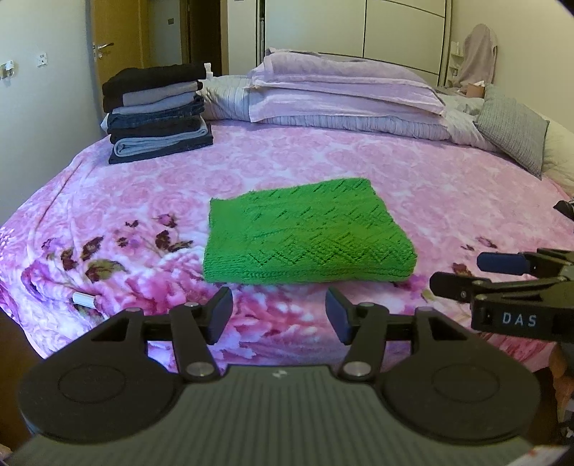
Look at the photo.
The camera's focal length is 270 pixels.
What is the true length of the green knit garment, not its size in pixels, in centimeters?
My estimate is 28.0 cm.
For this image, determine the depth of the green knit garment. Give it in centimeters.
36.3 cm or so.
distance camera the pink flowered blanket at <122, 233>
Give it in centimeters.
40.9 cm, roughly.
